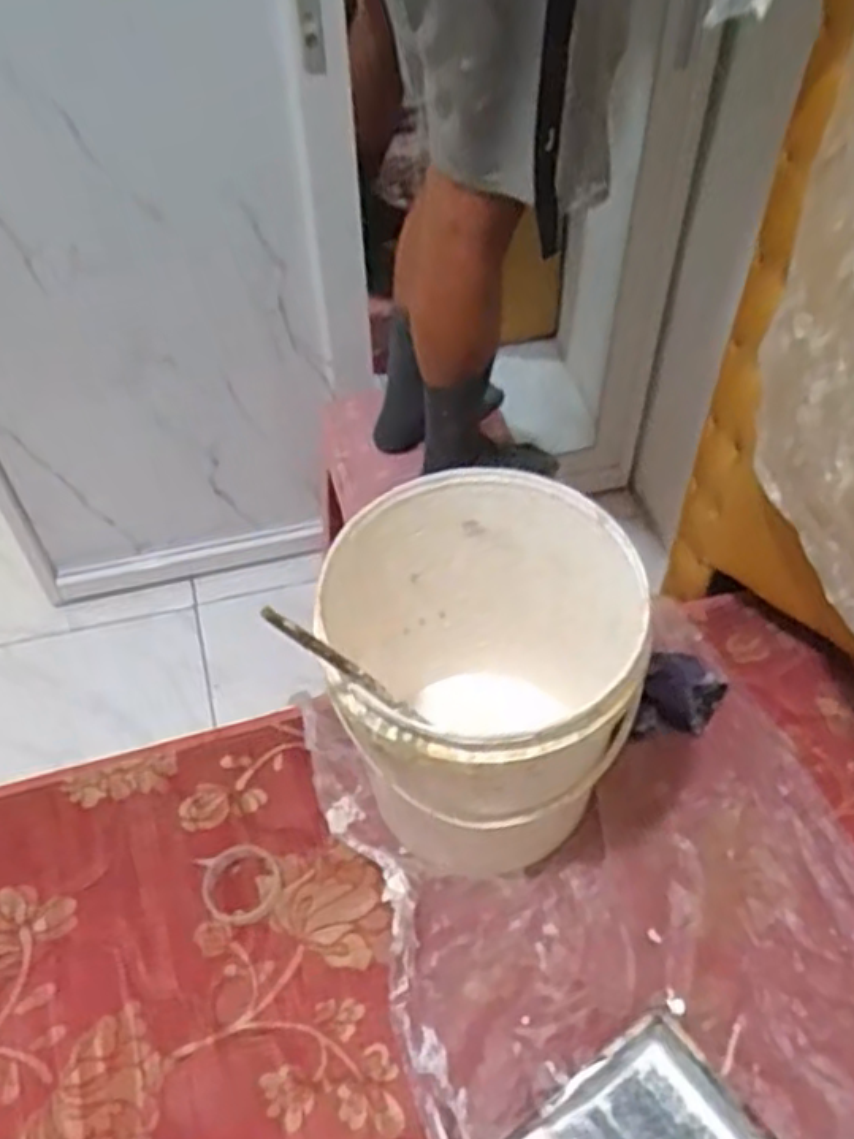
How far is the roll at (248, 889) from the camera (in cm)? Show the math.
Edges: (200, 885), (282, 885)
True span: about 9.2 cm
Apparent span = 282 - 200 = 82 px
Focal length: about 960 px
Distance = focal length * true span / apparent span = 960 * 9.2 / 82 = 107.7 cm
